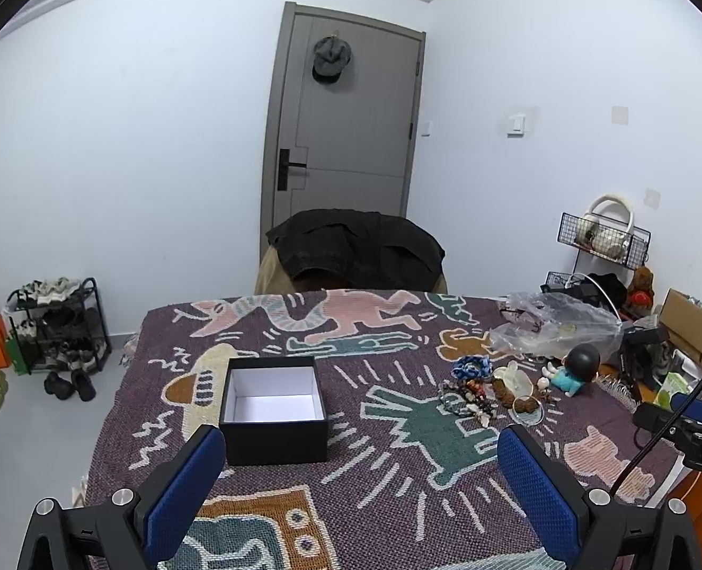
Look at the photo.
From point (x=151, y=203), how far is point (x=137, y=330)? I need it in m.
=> approx. 0.76 m
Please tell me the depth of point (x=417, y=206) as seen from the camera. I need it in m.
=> approx. 1.88 m
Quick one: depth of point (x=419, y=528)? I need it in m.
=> approx. 0.22 m
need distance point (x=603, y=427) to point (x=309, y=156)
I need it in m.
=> approx. 1.74 m
